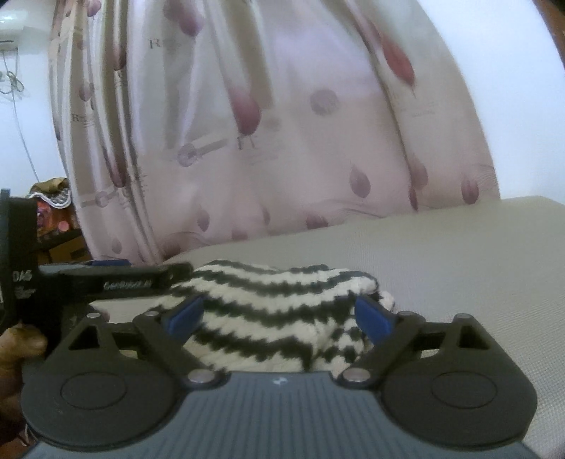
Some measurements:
the flowery curtain at (283, 141) distance from lens:
66 centimetres
the spot at (500, 196) distance from lens:
50 centimetres
the spot at (175, 81) distance from lens:
73 centimetres
the spot at (76, 255) distance from lens:
105 centimetres
the spot at (411, 132) distance from lens:
54 centimetres
the spot at (250, 116) distance from lens:
64 centimetres
